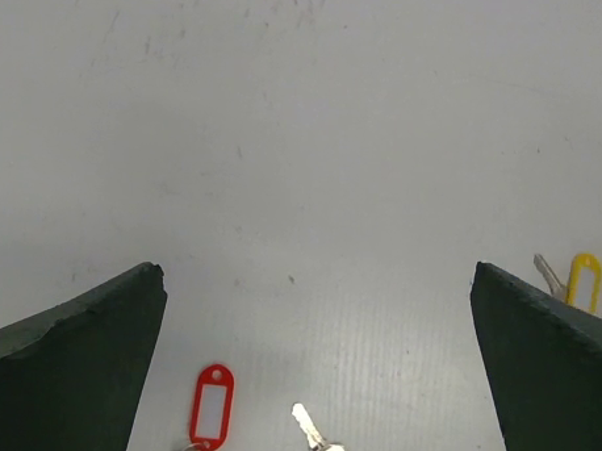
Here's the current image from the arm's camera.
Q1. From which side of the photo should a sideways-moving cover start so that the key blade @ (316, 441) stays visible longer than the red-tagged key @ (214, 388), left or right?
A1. Left.

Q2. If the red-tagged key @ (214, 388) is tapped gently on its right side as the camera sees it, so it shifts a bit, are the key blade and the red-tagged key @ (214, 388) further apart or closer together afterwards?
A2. Further apart.

